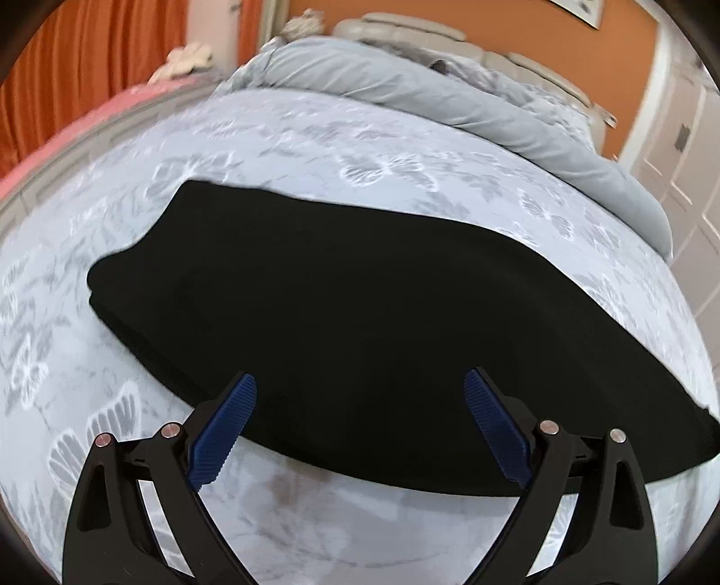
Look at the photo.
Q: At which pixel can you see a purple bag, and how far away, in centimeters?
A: Not visible.
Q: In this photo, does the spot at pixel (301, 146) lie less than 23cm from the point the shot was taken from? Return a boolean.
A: False
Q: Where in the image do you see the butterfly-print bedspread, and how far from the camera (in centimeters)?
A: (315, 149), 37.8cm
